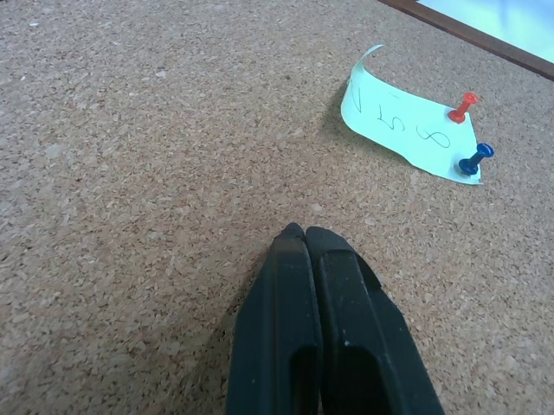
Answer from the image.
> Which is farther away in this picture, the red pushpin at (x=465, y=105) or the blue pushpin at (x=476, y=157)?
The red pushpin
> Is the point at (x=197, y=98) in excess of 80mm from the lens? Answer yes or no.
Yes
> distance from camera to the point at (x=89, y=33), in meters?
0.146m
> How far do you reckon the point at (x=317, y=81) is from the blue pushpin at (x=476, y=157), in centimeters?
7.6cm
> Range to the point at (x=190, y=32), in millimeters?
161mm
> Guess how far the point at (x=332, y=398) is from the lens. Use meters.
0.061m
